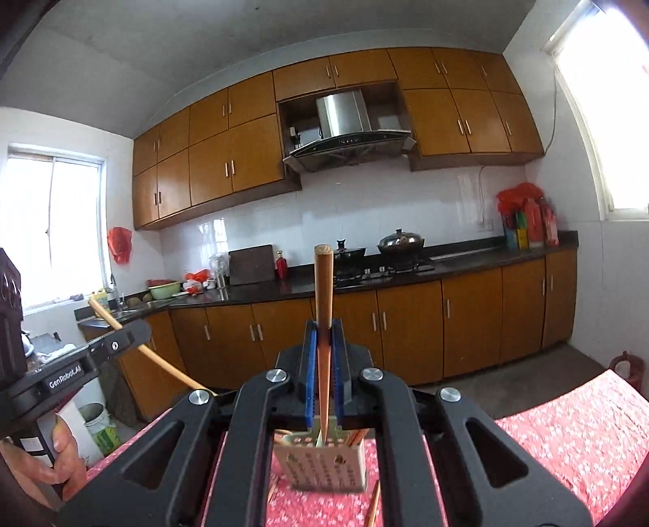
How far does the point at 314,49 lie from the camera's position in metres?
1.554

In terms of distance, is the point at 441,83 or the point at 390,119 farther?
the point at 390,119

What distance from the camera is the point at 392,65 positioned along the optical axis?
135.7 cm

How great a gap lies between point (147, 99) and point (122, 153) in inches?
23.51

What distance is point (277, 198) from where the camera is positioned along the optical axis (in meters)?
1.992

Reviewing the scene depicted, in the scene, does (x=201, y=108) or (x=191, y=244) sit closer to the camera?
(x=201, y=108)

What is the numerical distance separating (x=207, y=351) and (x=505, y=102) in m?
2.932

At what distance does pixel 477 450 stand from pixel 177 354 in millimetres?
2082

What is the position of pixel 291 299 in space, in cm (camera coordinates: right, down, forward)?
(-19.2, 20.8, 143.9)

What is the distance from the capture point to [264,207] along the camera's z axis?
6.620ft

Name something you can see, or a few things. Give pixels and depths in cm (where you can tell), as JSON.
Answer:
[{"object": "bucket", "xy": [97, 421]}, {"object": "range hood", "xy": [344, 121], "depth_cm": 153.1}]

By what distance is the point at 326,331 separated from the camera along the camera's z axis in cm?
11.2

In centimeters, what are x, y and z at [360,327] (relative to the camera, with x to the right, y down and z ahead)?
(21.0, 36.7, 139.1)

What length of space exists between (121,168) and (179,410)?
2673mm

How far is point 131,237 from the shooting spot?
5.788 ft

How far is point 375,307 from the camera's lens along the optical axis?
4.479 feet

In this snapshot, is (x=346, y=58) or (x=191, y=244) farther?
(x=191, y=244)

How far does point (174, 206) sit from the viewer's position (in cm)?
176.6
